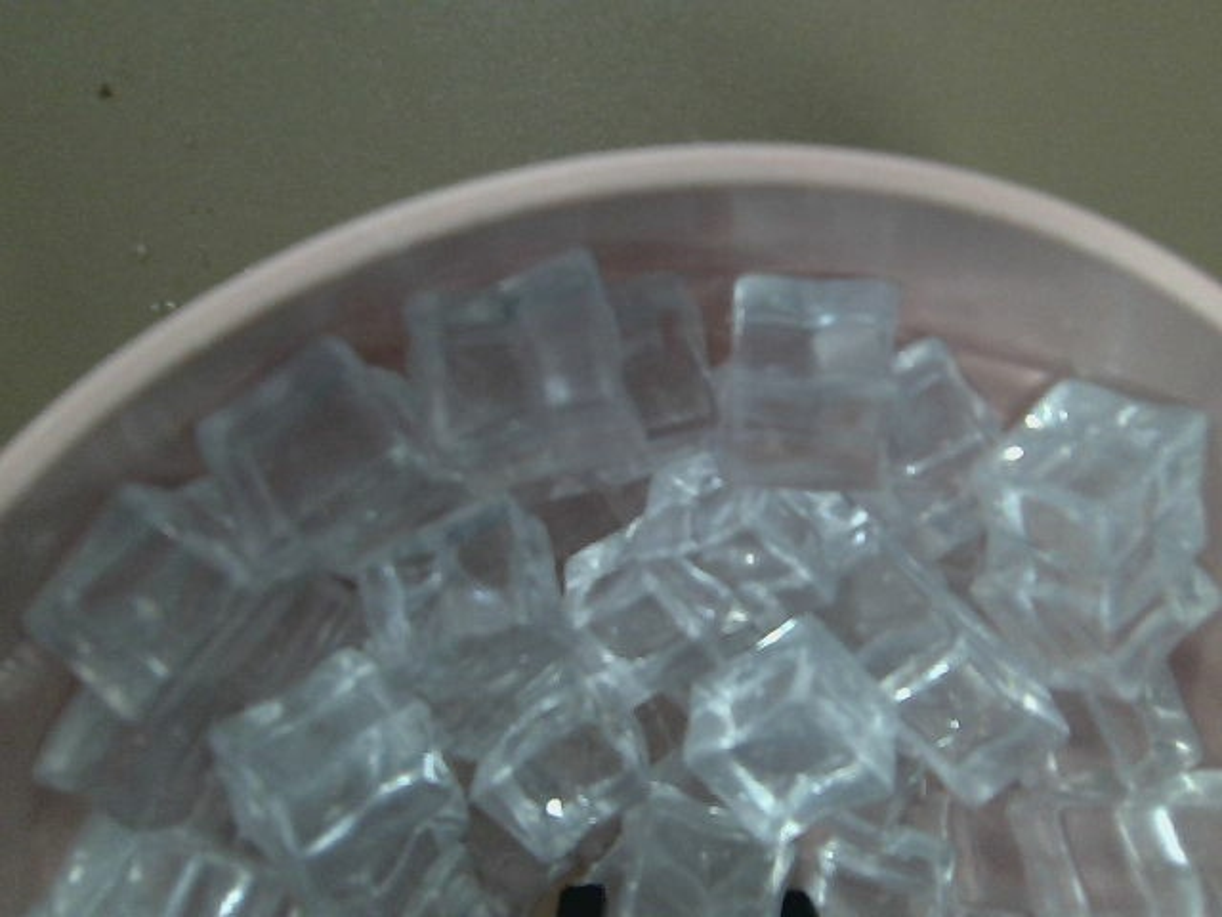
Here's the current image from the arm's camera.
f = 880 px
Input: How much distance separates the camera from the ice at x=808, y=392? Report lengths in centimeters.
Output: Approximately 11.8 cm.
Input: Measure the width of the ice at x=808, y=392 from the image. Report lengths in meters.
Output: Best guess: 0.023 m.
